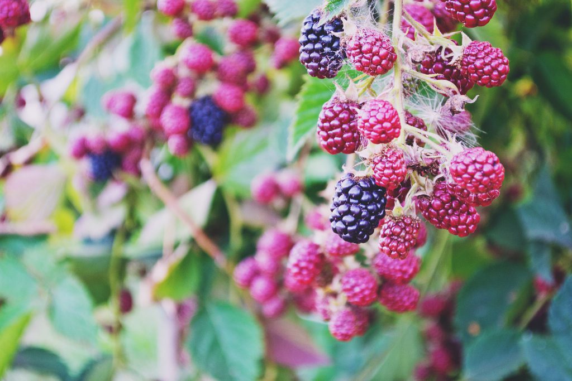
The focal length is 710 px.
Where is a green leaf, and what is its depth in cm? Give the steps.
Position in the image: (489, 298)
Edges: (458, 332), (520, 265)
Size in the image = sqrt((520 - 458)^2 + (332 - 265)^2) = 91 px
True size: about 4.7 cm
Distance = focal length * true size / size in the image = 710 * 4.7 / 91 = 36.7 cm
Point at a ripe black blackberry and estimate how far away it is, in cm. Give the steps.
Position in the image: (357, 208)
Edges: (351, 241), (362, 177)
Size in the image = sqrt((362 - 351)^2 + (241 - 177)^2) = 65 px
True size: about 1.8 cm
Distance = focal length * true size / size in the image = 710 * 1.8 / 65 = 19.7 cm
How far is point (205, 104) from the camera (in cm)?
30.5
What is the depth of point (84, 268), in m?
0.359
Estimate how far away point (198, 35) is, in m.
0.308
